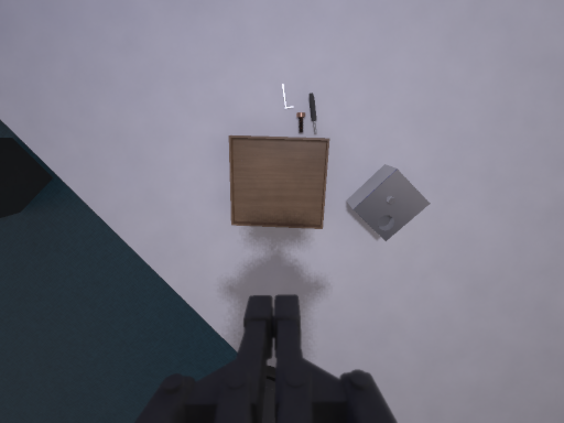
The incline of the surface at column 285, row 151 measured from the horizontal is 0°.
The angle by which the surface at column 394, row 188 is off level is 0°.
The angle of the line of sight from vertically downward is 17°.
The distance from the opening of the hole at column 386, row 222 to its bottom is 1.6 centimetres.
